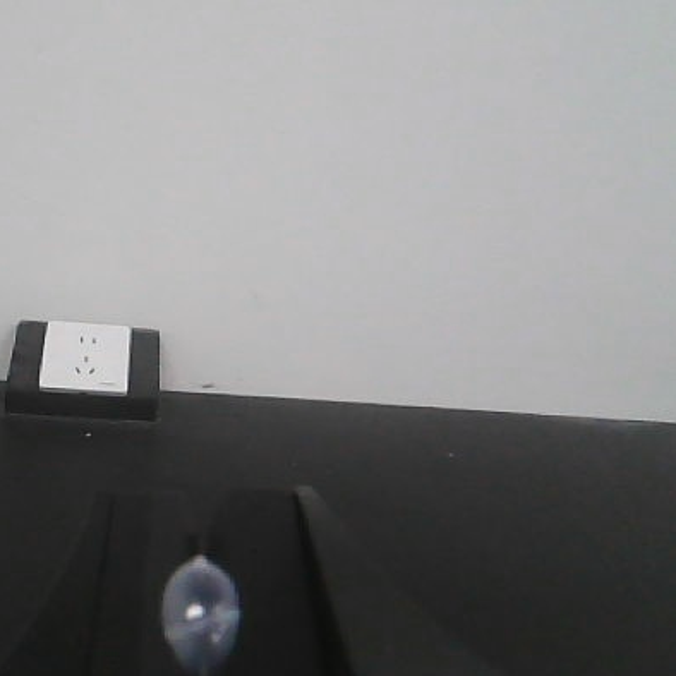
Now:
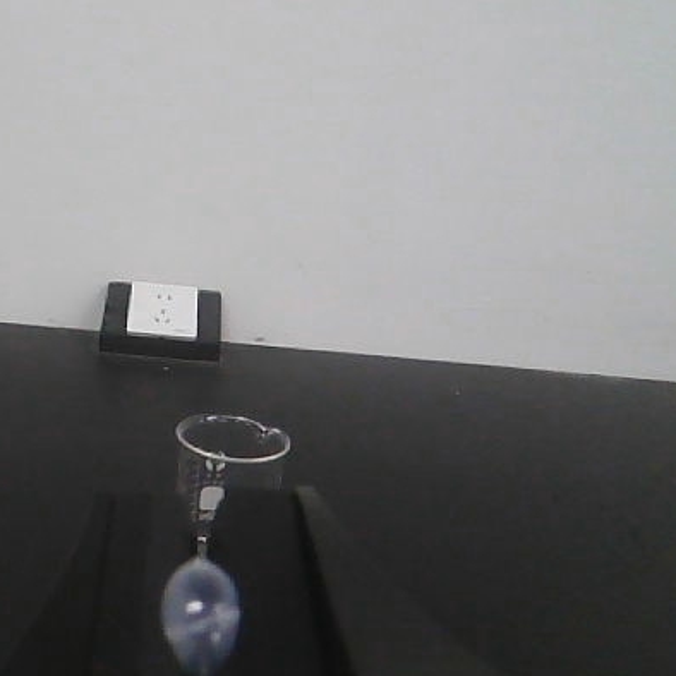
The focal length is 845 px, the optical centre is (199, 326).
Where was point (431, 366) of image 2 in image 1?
[411, 414]
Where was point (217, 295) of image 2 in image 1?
[154, 336]
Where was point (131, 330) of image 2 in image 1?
[45, 384]
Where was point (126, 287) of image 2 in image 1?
[40, 328]
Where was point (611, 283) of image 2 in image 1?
[617, 312]
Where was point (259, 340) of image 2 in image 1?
[208, 387]
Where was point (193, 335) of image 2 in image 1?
[123, 388]
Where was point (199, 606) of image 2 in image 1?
moved
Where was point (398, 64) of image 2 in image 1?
[368, 52]
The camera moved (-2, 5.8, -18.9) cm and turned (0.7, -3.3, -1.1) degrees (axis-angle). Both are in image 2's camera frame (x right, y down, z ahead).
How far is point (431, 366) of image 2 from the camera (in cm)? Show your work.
In image 1: (411, 414)
Lens distortion: small
Without the rotation = (411, 414) rotated by (-0.7, 3.3, 1.1) degrees = (462, 431)
Shift in y = 431 − 366 = 65 px
Pixels from centre = 431 − 326 = 105 px
Depth = (focal length × move down − pixels from centre × move ahead) / shift = (845 × 5.8 − 105 × (-18.9)) / 65 = (4901 − (-1984.5)) / 65 = 6885.5 / 65 = 105.9 cm
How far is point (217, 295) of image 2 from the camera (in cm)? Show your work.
In image 1: (154, 336)
Lens distortion: small
Without the rotation = (154, 336) rotated by (-0.7, 3.3, 1.1) degrees = (202, 346)
Shift in y = 346 − 295 = 51 px
Pixels from centre = 346 − 326 = 20 px
Depth = (focal length × move down − pixels from centre × move ahead) / shift = (845 × 5.8 − 20 × (-18.9)) / 51 = (4901 − (-378)) / 51 = 5279 / 51 = 103.5 cm
